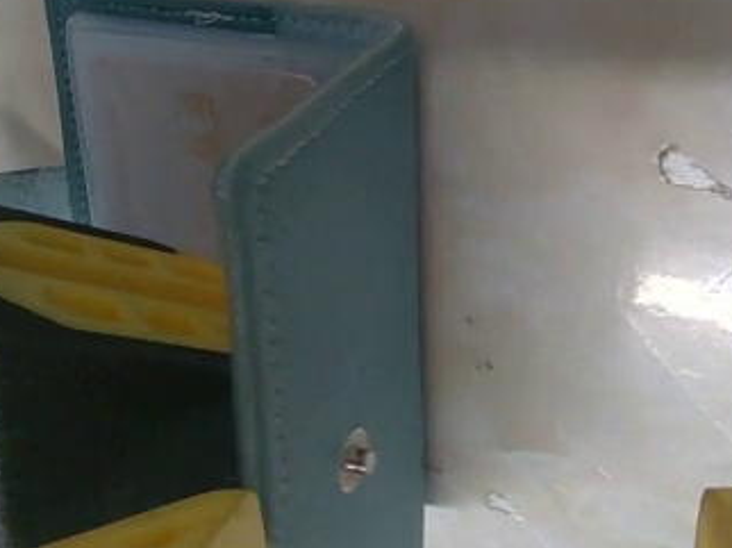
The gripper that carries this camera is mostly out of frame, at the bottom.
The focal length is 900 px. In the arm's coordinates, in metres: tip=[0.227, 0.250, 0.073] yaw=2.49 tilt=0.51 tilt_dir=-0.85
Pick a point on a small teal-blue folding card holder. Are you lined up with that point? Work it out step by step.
Small teal-blue folding card holder: pixel (328, 321)
Going straight down, the gripper lands at: (665, 292)
Gap right in the picture ≈ -0.036 m
Gap up in the picture ≈ 0.005 m, ignoring height (the point only appears below the landing spot because of the viewpoint)
Picture right, in the arm's axes = (cos(yaw), sin(yaw)) = (cos(2.49), sin(2.49)) = (-0.795, 0.606)
Picture up, in the arm's axes = (-sin(yaw), cos(yaw)) = (-0.606, -0.795)
Move = gap right × picture right + gap up × picture up = -0.036 × (-0.795, 0.606) + 0.005 × (-0.606, -0.795) = (0.026, -0.026) m
Target = tip + move = (0.227, 0.250) + (0.026, -0.026) = (0.253, 0.224) m
Length of the move = √(0.026² + (-0.026)²) = 0.037 m
Lined up (within 0.02 m)? 0.037 ≥ 0.02, so no
